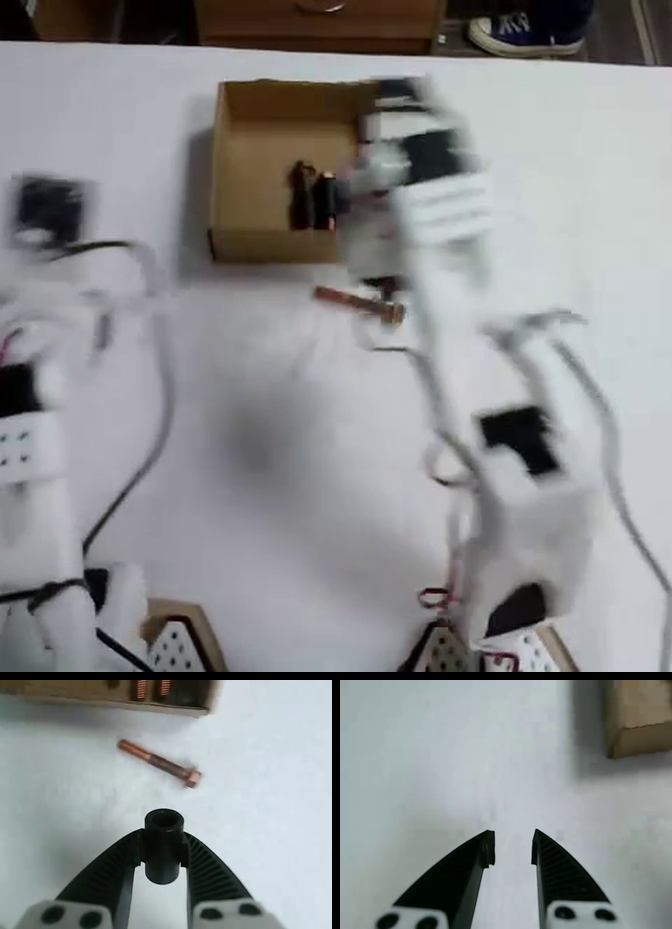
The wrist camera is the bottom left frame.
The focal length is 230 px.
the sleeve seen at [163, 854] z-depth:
0.122 meters
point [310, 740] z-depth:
0.184 meters
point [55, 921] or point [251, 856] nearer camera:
Point [55, 921]
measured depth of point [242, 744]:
0.188 meters
